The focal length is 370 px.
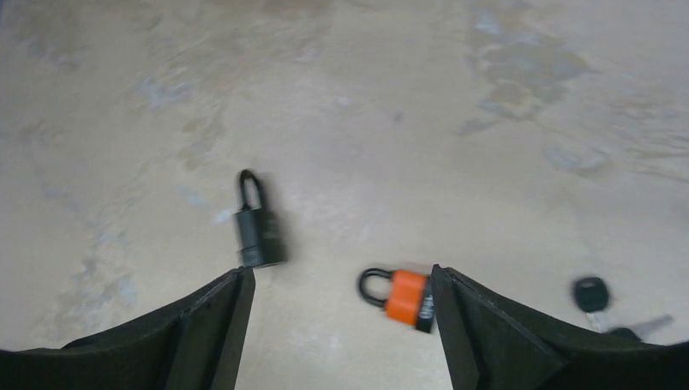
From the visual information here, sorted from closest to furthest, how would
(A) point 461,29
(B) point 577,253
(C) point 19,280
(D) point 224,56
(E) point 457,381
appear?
(E) point 457,381 → (B) point 577,253 → (A) point 461,29 → (D) point 224,56 → (C) point 19,280

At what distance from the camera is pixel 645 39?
29.7 cm

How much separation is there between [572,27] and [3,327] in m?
0.651

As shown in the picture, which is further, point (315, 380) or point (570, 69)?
point (315, 380)

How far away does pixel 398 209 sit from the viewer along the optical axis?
0.330 meters

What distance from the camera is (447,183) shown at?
32.3 centimetres

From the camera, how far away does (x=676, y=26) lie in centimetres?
29.3

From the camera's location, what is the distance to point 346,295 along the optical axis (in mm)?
336

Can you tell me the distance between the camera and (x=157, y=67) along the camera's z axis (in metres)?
0.388

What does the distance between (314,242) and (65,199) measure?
0.937 feet

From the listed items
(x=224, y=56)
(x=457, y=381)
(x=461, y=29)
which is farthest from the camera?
(x=224, y=56)

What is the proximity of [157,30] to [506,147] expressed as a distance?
1.199 ft

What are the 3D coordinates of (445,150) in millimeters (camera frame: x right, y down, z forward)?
(88, -39, 325)

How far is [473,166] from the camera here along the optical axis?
31.9 cm

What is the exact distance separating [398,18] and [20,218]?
1.509 feet

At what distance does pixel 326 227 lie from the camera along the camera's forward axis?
34.3 cm

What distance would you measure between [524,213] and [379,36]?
202 millimetres

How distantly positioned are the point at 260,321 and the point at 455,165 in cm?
23.1

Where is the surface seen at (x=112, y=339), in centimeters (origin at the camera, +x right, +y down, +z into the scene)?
(-4.6, 2.9, 7.4)

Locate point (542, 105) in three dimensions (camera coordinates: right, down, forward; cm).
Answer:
(16.5, -7.5, 31.0)

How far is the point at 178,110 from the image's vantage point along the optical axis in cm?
38.1

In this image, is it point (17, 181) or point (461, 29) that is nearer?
point (461, 29)

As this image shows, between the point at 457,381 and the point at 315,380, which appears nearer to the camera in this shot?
the point at 457,381
